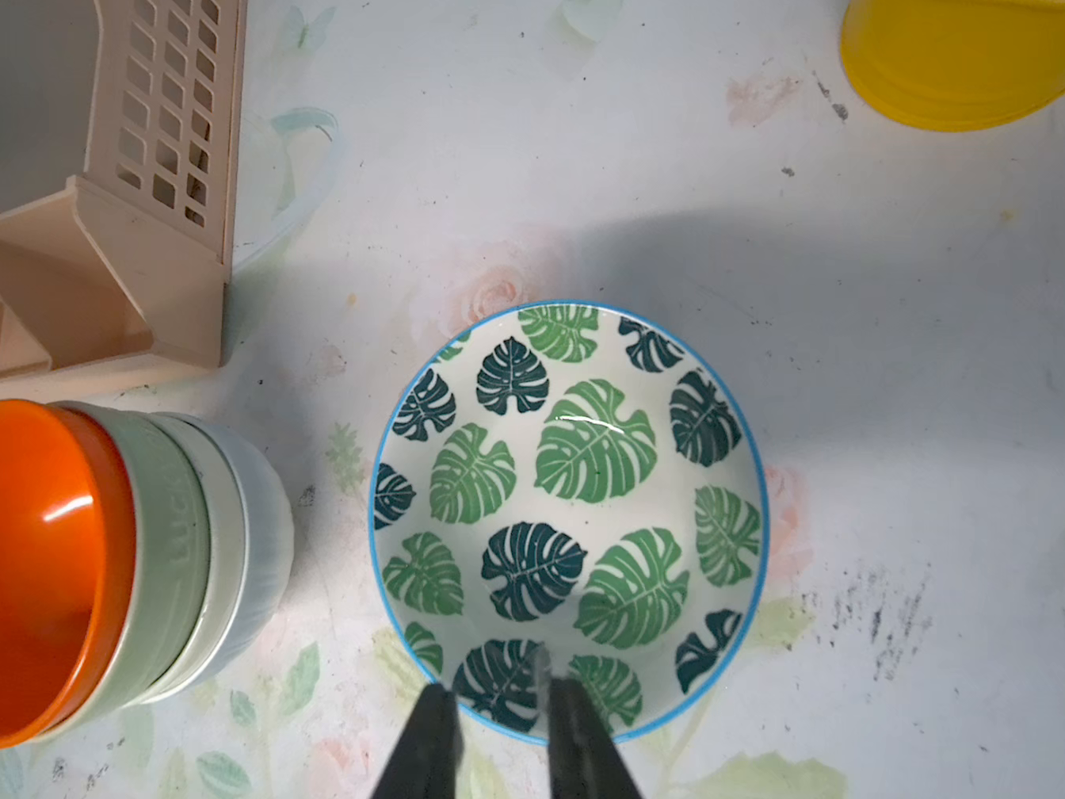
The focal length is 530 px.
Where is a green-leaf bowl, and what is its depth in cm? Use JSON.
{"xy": [569, 513], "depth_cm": 21.2}
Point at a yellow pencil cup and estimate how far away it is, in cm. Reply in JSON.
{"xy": [1005, 13], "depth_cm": 17.5}
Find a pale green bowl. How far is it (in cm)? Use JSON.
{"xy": [169, 513], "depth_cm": 19.8}
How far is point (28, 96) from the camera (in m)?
0.28
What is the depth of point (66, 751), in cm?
32.0
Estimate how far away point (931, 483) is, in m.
0.20
